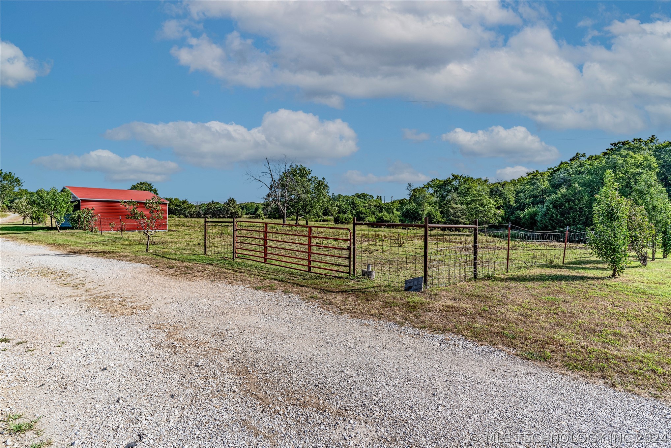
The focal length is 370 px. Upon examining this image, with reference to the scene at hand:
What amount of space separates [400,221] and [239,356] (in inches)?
1814

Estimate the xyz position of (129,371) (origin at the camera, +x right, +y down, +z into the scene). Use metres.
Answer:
(-2.57, 1.83, 4.60)

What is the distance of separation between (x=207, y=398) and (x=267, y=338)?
177 cm

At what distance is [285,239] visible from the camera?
2531 cm

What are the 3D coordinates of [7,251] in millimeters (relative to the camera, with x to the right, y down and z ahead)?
(-14443, 1217, 16281)

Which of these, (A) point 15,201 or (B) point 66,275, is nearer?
(B) point 66,275

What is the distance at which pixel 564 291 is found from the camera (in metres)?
8.91

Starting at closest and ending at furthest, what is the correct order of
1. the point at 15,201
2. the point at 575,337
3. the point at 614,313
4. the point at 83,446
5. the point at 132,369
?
1. the point at 83,446
2. the point at 132,369
3. the point at 575,337
4. the point at 614,313
5. the point at 15,201

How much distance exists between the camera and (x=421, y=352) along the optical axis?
5.18 meters

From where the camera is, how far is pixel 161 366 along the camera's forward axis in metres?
4.71

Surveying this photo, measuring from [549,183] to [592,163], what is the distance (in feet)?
16.3

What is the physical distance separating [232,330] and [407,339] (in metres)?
2.81

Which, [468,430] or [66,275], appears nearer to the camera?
[468,430]

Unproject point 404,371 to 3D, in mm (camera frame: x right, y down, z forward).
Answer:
(853, 1807, 4551)

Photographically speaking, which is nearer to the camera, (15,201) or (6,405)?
(6,405)

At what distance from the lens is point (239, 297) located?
823 cm

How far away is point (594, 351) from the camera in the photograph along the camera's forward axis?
5.15 metres

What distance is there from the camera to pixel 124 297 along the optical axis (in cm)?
822

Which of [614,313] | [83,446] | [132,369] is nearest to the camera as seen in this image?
[83,446]

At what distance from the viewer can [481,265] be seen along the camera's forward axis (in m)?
13.2

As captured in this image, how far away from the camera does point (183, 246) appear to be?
18.8 metres

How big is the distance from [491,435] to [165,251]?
16147 millimetres

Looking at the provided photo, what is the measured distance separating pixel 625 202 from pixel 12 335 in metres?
14.5
